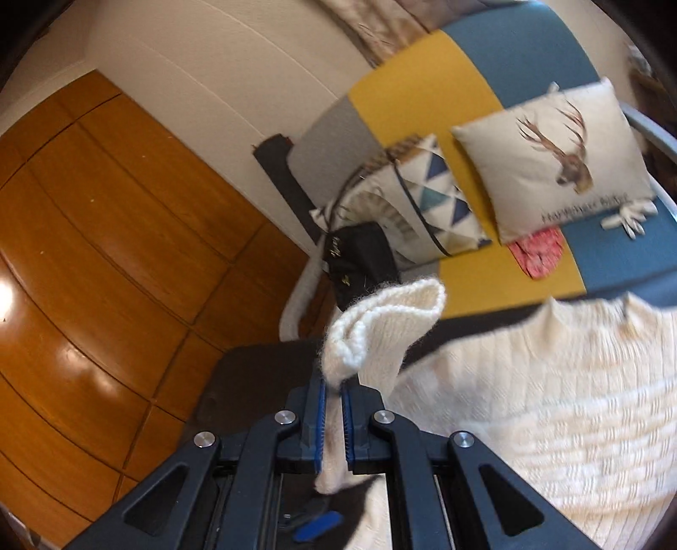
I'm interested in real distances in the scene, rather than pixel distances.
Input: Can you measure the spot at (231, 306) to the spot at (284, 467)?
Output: 48.0 in
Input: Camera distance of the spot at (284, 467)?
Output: 2.6 in
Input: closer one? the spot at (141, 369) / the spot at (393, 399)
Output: the spot at (393, 399)
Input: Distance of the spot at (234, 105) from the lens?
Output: 35.8 in
